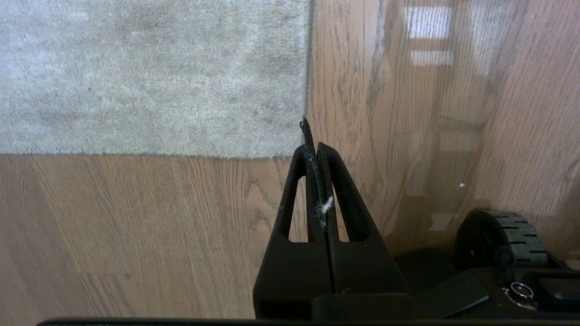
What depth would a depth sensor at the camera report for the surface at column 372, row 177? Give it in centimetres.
The distance from the camera to the surface at column 372, row 177 is 51.7 centimeters.
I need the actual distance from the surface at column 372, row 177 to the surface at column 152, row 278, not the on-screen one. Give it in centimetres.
Measured point to point, the surface at column 372, row 177 and the surface at column 152, row 278 are 51.6 centimeters apart.
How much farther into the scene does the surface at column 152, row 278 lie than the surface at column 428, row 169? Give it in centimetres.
The additional distance from the camera to the surface at column 152, row 278, beyond the surface at column 428, row 169, is 13.6 centimeters.
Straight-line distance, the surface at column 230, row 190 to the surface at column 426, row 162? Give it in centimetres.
Between the surface at column 230, row 190 and the surface at column 426, row 162, the distance is 34.8 centimeters.
